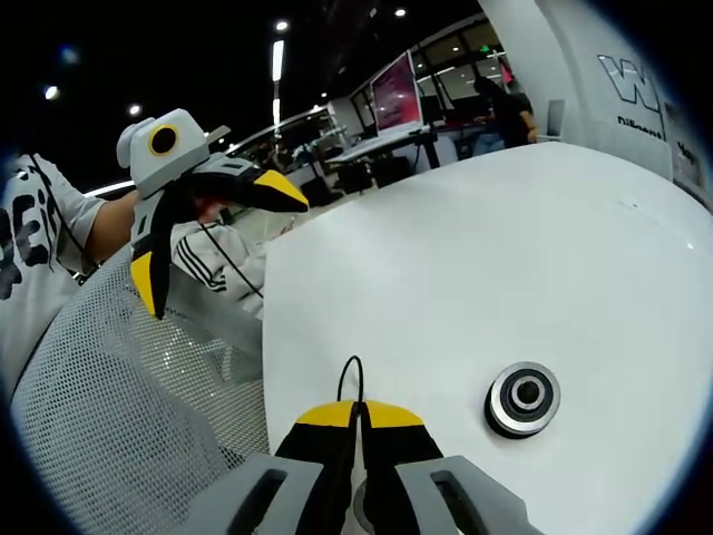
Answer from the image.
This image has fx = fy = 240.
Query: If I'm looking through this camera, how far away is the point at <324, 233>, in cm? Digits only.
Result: 41.2
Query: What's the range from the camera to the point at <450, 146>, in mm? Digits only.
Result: 1586
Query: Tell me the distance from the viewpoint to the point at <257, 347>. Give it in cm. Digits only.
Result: 24.2
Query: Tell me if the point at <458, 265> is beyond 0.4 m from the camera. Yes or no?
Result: no
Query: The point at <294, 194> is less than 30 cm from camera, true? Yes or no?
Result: yes
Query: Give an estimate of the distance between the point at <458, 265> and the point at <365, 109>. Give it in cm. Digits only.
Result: 537.1
